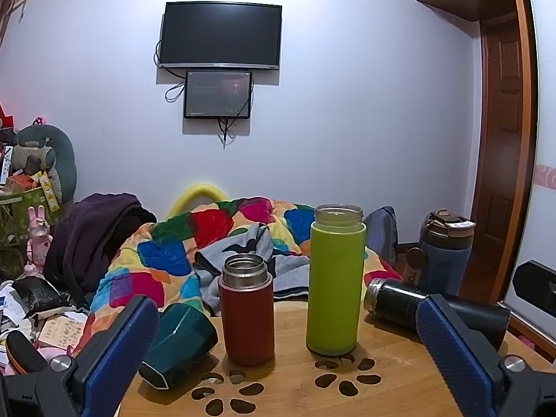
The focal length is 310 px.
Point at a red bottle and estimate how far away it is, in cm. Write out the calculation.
Position in the image: (247, 309)
Opposite edges: (220, 311), (273, 309)
Span in the image = sqrt((273 - 220)^2 + (311 - 309)^2) = 53 px
True span: about 5.9 cm
Depth = focal length * true span / span in the image = 310 * 5.9 / 53 = 34.5 cm
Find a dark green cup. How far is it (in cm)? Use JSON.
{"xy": [179, 349], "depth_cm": 28.9}
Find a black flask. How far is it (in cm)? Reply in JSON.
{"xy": [401, 301], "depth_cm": 39.2}
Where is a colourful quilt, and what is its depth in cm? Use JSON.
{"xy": [187, 246], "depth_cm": 90.3}
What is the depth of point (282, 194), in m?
2.08
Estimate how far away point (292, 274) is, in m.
0.73
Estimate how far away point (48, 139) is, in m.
1.50
